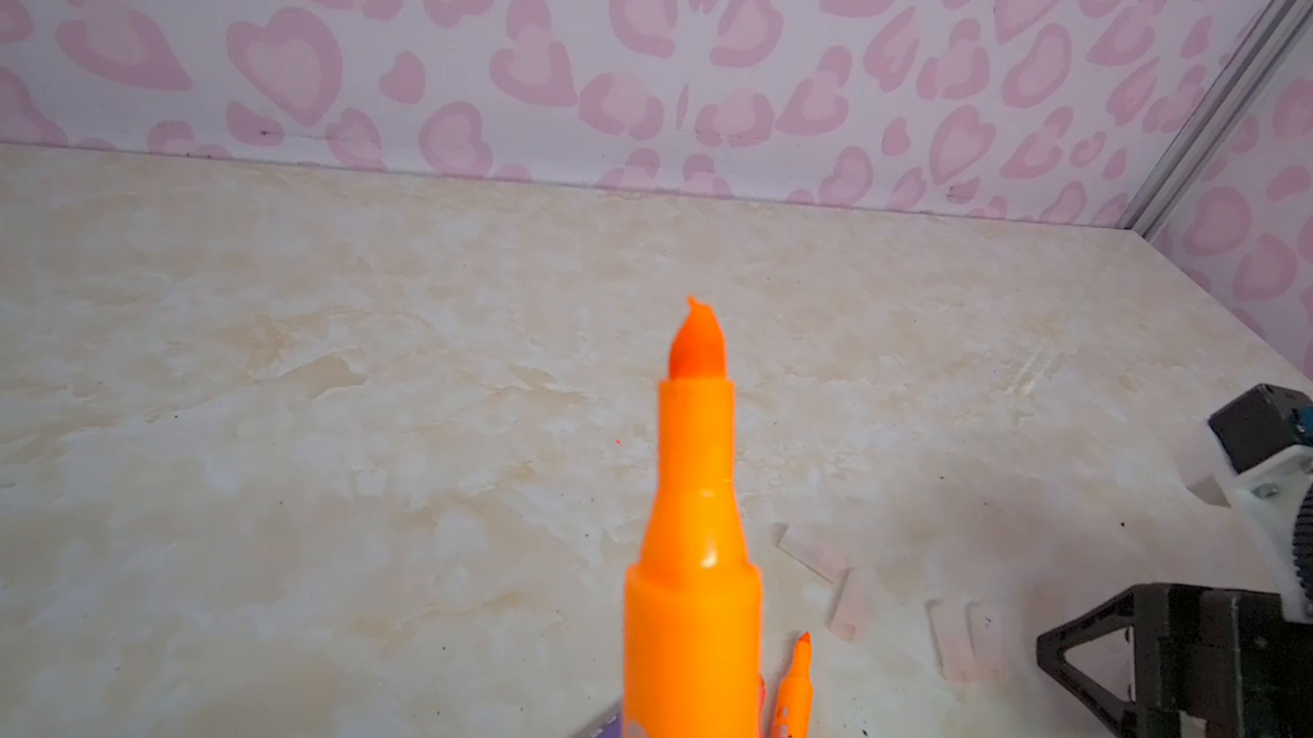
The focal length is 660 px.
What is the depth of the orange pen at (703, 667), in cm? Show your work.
True size ≈ 1.3 cm
Edges: (624, 666), (758, 668)
Size in the image = √((758 − 624)² + (668 − 666)²) = 134 px
Depth = focal length × true size / size in the image = 660 × 1.3 / 134 = 6.4 cm
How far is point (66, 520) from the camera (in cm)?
28.3
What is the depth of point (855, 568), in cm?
35.7
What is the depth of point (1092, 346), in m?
0.576
